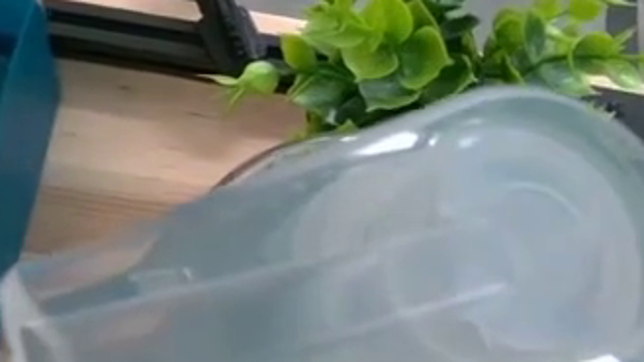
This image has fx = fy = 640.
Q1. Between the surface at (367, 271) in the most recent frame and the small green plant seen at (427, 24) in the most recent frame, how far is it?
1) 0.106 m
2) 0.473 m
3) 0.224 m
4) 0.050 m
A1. 1

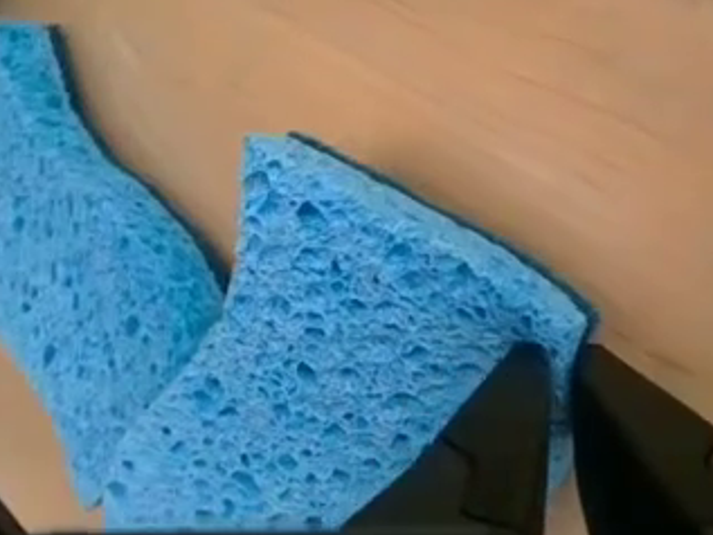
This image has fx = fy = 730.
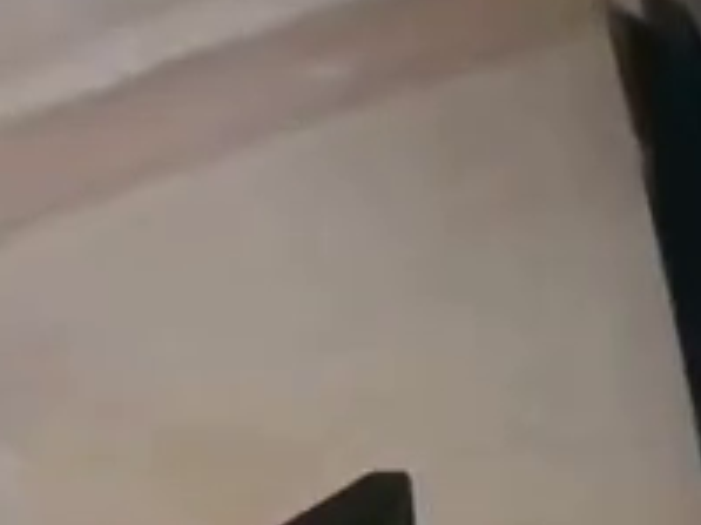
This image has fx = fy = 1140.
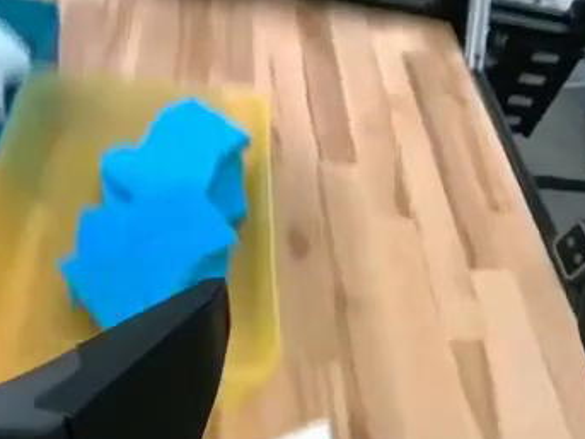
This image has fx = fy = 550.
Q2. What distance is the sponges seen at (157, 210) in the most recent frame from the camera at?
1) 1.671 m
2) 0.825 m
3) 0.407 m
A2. 3

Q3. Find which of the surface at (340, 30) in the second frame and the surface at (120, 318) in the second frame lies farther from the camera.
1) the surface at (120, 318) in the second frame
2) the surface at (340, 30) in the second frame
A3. 1

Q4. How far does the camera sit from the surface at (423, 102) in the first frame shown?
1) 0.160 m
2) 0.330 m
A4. 1

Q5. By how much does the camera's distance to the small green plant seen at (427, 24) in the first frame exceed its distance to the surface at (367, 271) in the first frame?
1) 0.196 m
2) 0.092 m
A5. 2

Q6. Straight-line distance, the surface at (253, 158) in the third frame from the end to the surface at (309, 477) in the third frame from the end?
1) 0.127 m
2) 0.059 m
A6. 2

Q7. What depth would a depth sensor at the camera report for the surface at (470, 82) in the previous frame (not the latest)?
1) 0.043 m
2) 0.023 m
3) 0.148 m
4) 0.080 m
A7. 3

